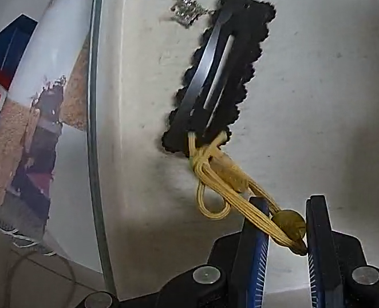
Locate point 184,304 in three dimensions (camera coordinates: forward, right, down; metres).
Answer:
(0.075, -0.003, 0.034)

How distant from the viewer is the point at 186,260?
0.530ft

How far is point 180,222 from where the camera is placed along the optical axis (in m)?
0.162

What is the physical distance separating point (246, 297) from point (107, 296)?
0.033 metres

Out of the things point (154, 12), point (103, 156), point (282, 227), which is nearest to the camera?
point (282, 227)

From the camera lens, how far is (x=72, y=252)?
173 millimetres

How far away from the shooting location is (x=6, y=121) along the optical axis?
0.183 meters

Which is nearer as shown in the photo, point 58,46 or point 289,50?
point 289,50

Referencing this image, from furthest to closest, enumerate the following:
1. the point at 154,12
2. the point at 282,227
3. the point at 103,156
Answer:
1. the point at 154,12
2. the point at 103,156
3. the point at 282,227

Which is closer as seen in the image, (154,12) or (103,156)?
(103,156)

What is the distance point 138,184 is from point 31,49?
10.2 cm

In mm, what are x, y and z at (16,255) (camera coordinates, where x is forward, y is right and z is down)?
(782, -442, 253)

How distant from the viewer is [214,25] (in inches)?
6.24

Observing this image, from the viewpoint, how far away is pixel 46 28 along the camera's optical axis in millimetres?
183

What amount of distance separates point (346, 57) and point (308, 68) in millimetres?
21

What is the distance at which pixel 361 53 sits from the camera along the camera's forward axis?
15.6cm

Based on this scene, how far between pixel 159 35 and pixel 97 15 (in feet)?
0.121

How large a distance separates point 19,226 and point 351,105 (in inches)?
7.36

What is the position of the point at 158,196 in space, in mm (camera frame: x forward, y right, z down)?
(164, -15, 20)

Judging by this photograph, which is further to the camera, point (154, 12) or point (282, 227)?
point (154, 12)

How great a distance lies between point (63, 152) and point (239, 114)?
3.61 inches

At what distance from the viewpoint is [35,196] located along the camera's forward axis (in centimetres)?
17.8

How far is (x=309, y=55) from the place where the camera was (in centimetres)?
15.8
